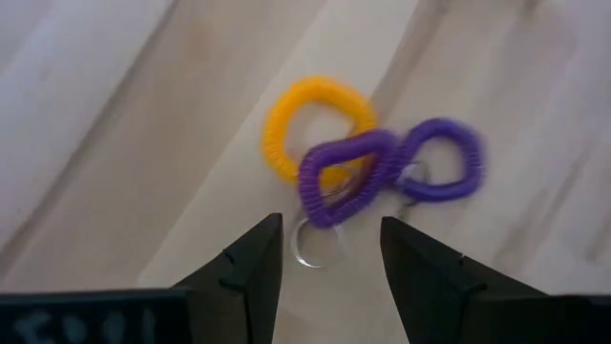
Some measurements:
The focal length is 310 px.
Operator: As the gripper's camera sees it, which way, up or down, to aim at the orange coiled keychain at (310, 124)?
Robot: up
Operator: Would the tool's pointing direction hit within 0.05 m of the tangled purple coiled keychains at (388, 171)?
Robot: yes
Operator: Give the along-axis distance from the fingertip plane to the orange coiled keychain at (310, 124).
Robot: about 0.052 m
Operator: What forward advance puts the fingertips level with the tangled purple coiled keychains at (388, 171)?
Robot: about 0.047 m
